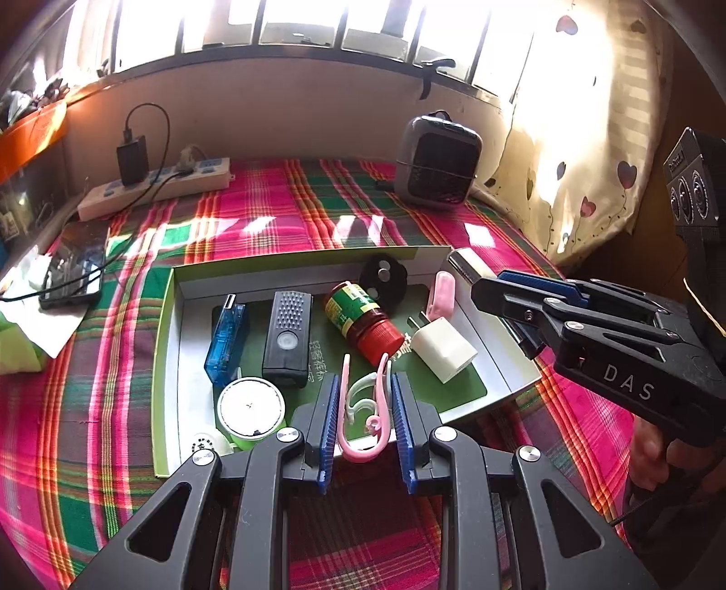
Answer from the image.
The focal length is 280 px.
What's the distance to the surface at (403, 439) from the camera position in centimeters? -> 8.0 centimeters
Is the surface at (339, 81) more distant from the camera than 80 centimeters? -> No
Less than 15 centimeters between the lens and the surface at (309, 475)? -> Yes
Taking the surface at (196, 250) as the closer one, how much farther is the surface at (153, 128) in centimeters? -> 7.2 centimeters
